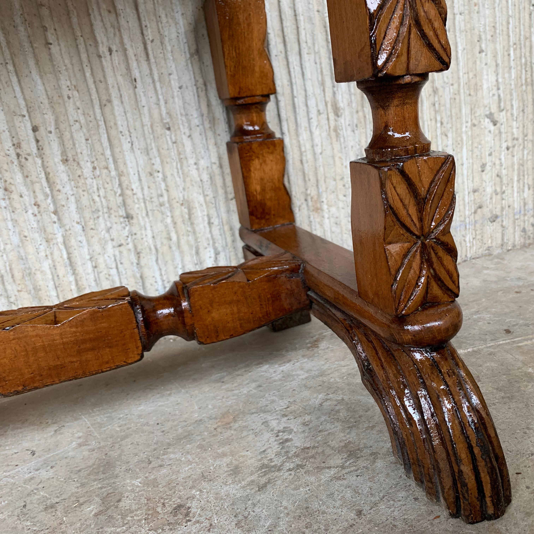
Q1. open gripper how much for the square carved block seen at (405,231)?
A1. 0.059 m

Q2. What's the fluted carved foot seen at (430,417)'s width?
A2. 0.065 m

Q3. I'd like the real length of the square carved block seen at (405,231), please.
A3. 0.095 m

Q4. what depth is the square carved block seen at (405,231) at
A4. 0.521 m

